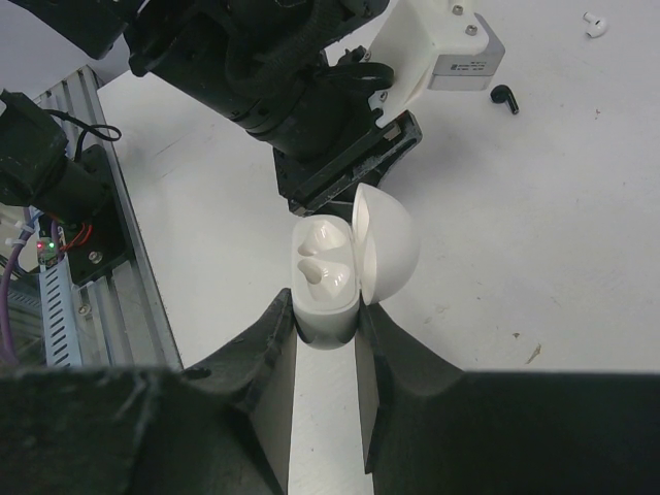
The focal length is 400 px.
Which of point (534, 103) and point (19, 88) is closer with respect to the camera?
point (534, 103)

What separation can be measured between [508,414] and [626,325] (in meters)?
0.29

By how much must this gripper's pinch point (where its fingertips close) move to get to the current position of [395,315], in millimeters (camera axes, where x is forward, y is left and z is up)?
(155, -50, -31)

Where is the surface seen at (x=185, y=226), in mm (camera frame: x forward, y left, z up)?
(409, 150, 25)

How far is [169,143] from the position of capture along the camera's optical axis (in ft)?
1.57

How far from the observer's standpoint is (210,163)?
44.0 cm

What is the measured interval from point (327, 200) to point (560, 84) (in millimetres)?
253

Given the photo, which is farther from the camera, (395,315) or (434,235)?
(434,235)

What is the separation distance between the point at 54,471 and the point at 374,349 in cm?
6.9

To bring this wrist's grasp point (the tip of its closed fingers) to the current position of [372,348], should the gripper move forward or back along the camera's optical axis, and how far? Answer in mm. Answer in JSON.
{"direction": "back", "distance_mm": 57}

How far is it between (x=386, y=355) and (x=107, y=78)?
2.450ft

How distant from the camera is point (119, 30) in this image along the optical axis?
16.5 centimetres

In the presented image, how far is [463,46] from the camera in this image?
20.2 cm

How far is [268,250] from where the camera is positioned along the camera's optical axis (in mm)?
366

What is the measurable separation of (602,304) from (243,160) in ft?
1.14

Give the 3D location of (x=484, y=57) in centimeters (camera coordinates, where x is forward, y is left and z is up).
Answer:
(20.9, -8.0, 10.1)

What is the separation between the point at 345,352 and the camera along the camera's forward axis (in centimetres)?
30.3

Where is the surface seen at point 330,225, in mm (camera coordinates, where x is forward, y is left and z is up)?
(136, 0, 8)

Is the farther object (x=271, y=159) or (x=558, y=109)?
(x=271, y=159)

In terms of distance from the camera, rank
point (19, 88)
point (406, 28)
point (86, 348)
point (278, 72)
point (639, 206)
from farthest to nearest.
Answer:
point (19, 88)
point (86, 348)
point (639, 206)
point (406, 28)
point (278, 72)

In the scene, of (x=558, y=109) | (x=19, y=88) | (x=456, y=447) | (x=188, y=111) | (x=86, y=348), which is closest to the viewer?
(x=456, y=447)

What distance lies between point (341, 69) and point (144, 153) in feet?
1.12

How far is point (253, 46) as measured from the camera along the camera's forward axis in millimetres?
171

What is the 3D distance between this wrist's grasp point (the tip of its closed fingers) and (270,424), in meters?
0.07

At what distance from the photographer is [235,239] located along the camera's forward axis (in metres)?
0.38

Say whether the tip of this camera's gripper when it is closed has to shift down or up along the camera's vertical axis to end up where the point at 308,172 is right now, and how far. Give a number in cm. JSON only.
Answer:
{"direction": "up", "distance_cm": 6.7}

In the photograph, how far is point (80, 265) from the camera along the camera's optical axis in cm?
41.8
